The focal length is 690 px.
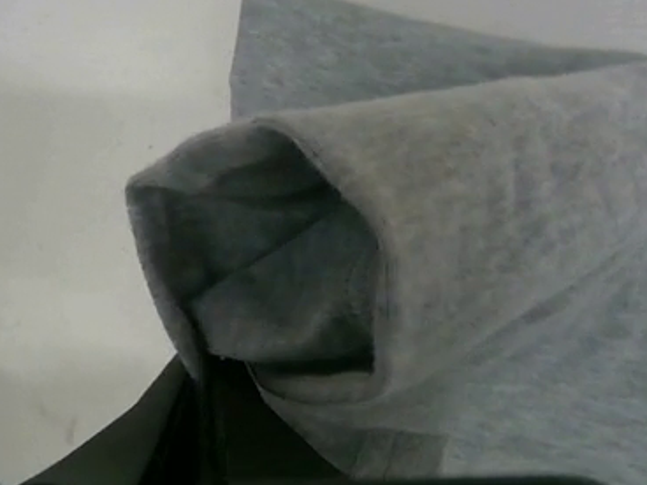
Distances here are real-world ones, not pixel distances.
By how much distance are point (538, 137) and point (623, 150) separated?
0.033 m

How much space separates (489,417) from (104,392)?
20.2 centimetres

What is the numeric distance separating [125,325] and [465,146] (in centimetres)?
24.6

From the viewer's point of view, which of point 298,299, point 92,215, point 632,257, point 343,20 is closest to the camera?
point 298,299

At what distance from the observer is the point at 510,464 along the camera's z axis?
0.822 ft

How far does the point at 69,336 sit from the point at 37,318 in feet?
0.079

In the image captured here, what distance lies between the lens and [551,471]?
0.813 feet

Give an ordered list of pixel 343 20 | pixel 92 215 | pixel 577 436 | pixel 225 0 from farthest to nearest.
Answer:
pixel 92 215, pixel 225 0, pixel 343 20, pixel 577 436

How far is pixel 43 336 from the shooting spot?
1.189 ft

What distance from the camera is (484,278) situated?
0.133m

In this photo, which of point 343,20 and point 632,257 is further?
point 343,20

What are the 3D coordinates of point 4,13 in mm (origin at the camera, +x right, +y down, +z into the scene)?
(-163, -118, 339)

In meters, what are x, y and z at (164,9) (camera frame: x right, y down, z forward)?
(-0.070, -0.102, 0.300)

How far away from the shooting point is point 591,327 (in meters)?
0.232

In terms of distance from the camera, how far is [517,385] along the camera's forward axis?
24.0 cm

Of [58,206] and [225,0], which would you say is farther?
[58,206]

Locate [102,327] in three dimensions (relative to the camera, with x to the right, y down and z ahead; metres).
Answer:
(-0.113, 0.044, 0.342)

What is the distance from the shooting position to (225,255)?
0.140 metres

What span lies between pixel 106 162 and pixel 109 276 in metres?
0.057

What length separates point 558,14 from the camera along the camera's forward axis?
23.9 cm

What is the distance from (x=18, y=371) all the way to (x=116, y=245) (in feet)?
0.369

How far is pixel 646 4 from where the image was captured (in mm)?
229

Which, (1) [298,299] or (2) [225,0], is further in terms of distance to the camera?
(2) [225,0]
